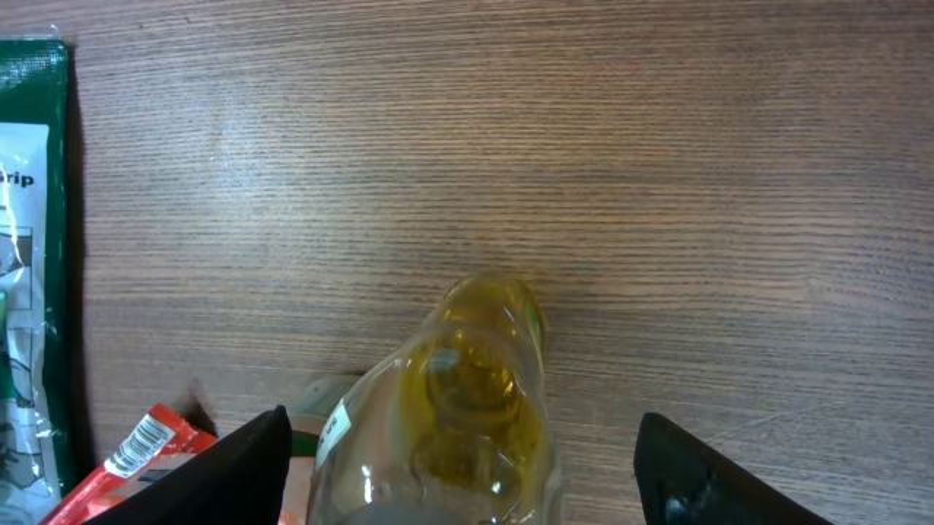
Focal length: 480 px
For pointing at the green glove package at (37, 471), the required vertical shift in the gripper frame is down.
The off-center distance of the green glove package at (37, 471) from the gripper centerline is 20.9 cm to the left.
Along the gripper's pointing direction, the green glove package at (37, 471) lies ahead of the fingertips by 9.3 cm.
